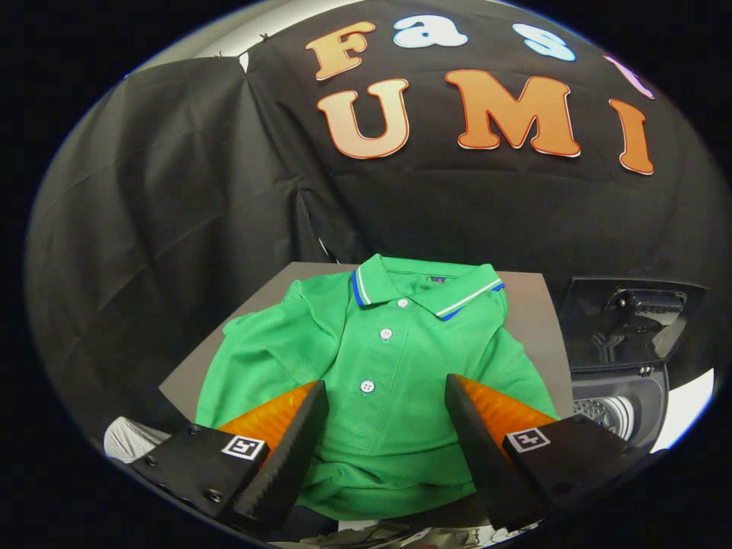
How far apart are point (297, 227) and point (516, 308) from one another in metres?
0.777

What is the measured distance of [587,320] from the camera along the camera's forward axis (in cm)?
69.3

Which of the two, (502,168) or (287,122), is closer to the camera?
(502,168)

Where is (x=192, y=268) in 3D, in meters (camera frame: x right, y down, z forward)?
(-0.465, -0.022, 0.533)

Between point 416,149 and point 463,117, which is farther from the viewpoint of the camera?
point 416,149

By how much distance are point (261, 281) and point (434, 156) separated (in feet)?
2.287

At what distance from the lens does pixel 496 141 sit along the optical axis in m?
0.519

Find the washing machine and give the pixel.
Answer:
(618, 366)

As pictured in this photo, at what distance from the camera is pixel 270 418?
90 millimetres

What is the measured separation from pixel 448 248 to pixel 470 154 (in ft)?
1.229

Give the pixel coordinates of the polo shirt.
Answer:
(377,381)

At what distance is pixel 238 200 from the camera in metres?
0.629

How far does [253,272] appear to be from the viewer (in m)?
0.722

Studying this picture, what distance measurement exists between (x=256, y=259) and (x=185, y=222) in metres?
0.282

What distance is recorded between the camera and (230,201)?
60.9 centimetres

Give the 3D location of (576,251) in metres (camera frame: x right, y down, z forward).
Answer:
(0.696, -0.095, 0.589)

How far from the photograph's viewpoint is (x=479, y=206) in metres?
0.669

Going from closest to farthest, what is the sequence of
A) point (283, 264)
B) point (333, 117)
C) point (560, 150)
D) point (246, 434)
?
point (246, 434) → point (560, 150) → point (333, 117) → point (283, 264)

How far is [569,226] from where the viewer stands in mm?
559
